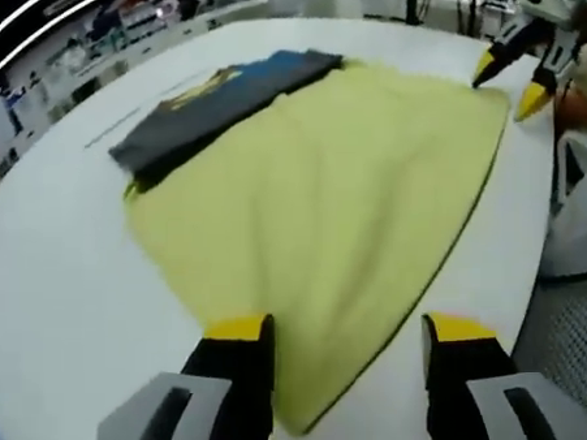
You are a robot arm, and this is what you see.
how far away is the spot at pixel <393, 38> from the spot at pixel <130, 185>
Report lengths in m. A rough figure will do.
The distance separating the spot at pixel <130, 185> and the spot at pixel <393, 38> is roughly 0.51 metres.

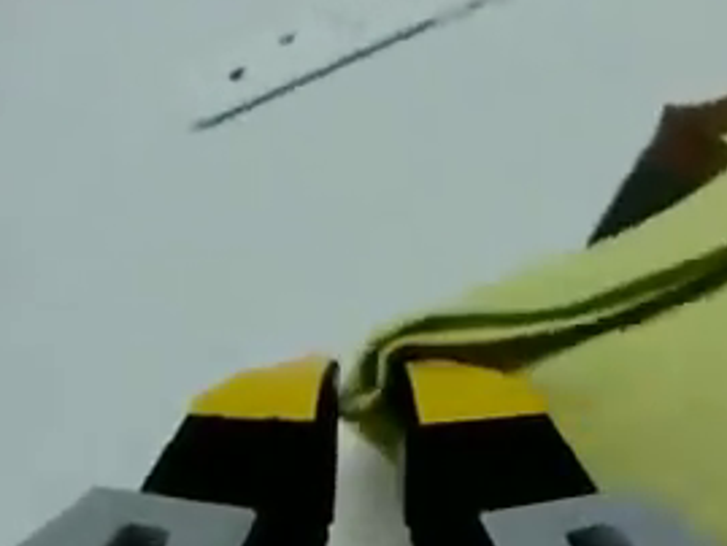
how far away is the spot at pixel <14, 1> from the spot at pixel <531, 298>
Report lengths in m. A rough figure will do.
The distance separating the spot at pixel <531, 298> and the spot at pixel <14, 1> is roughly 0.65 metres.

